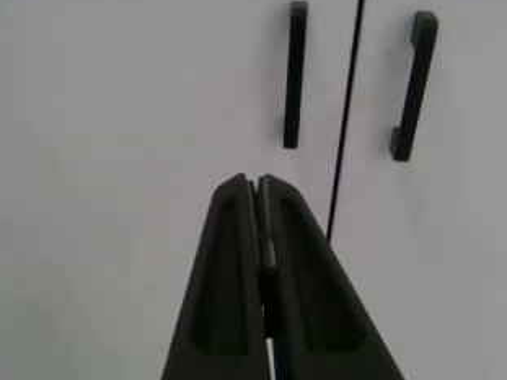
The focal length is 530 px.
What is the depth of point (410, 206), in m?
0.425
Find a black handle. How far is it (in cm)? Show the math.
Pixel: (426, 23)
Endpoints: (399, 161), (428, 12)
Span in pixels = sqrt((428 - 399)^2 + (161 - 12)^2) = 152 px
Real span ≈ 10.1 cm
Depth = focal length * real span / span in pixels = 530 * 10.1 / 152 = 35.2 cm
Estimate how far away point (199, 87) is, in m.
0.401
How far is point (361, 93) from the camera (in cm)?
38.1
